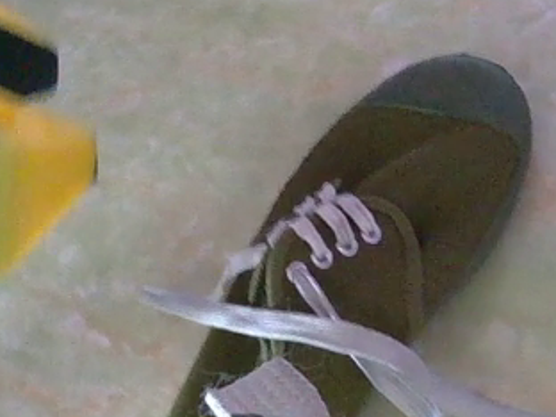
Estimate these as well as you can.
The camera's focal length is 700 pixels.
Estimate the distance from the camera to pixel (0, 355).
0.400 metres
Straight-line distance, pixel (0, 355) to pixel (22, 182)?
0.289 metres
Depth to pixel (451, 248), please.
0.286 metres
Checking: how far is pixel (22, 182) from my camera right now?
0.147 metres
checking depth order, pixel (330, 303) or pixel (82, 309) nearer the camera?
Pixel (330, 303)
